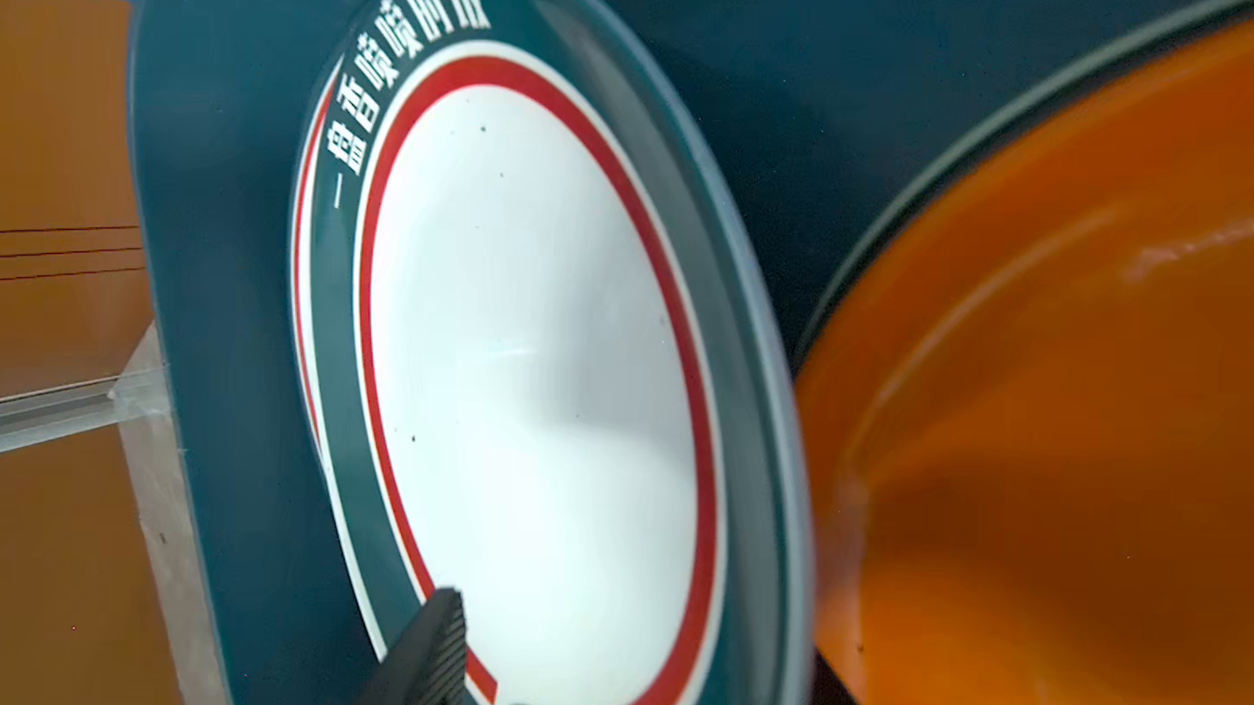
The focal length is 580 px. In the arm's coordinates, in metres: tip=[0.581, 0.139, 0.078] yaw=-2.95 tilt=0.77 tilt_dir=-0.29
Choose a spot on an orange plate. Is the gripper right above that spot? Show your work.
Orange plate: pixel (1196, 623)
Spot straight below the gripper: (663, 561)
Error right in the picture ~ 0.073 m
Error up in the picture ~ 0.006 m (as if seen from straight overhead; perspective puts the point's pixel below the landing spot)
Picture right, in the arm's axes = (cos(yaw), sin(yaw)) = (cos(-2.95), sin(-2.95)) = (-0.982, -0.190)
Picture up, in the arm's axes = (-sin(yaw), cos(yaw)) = (0.190, -0.982)
Move = error right * picture right + error up * picture up = 0.073 * (-0.982, -0.190) + 0.006 * (0.190, -0.982) = (-0.071, -0.020) m
Target = tip + move = (0.581, 0.139) + (-0.071, -0.020) = (0.510, 0.119) m
Distance to move = sqrt((-0.071)**2 + (-0.020)**2) = 0.074 m
Lined up (within 0.02 m)? 0.074 >= 0.02, so no
